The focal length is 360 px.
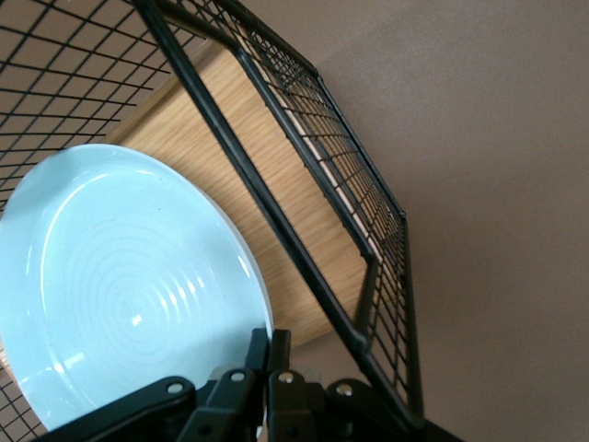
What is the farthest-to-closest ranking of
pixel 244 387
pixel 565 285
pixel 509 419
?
pixel 509 419 → pixel 565 285 → pixel 244 387

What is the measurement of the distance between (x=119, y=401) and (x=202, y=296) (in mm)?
74

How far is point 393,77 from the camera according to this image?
0.966 feet

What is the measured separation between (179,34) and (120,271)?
237 mm

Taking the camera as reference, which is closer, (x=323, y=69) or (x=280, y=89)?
(x=280, y=89)

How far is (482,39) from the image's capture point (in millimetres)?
271

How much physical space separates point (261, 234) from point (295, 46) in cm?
20.4

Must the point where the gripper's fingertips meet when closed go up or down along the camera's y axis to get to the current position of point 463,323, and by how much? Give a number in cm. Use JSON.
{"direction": "down", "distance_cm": 3.3}

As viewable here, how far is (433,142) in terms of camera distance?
29.7cm

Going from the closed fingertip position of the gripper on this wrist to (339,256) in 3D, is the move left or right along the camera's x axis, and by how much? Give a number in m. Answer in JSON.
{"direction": "right", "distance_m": 0.032}

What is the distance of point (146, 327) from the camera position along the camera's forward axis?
193mm

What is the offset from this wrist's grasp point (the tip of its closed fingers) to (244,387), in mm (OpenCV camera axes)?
(-6, -7, -51)

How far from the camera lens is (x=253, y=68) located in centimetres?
12.5

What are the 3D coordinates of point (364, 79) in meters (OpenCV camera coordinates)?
(0.058, -0.121, 0.301)

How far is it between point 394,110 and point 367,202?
0.142m

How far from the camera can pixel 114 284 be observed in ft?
0.634

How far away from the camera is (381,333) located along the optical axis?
0.121 meters

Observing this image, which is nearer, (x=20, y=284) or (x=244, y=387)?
(x=244, y=387)

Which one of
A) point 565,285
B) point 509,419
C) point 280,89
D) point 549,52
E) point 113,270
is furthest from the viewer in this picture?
point 509,419

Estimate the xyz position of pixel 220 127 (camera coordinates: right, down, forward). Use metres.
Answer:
(-0.017, -0.021, 0.080)

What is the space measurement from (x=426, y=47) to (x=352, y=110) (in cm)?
7.5

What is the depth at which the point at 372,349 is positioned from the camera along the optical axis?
0.085m

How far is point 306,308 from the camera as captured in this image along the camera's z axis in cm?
18.6

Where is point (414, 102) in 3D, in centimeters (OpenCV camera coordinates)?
(9.8, -9.9, 29.4)

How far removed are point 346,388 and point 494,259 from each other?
0.251 metres

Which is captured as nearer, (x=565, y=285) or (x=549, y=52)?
(x=549, y=52)

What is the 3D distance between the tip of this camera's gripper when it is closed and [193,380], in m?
0.053
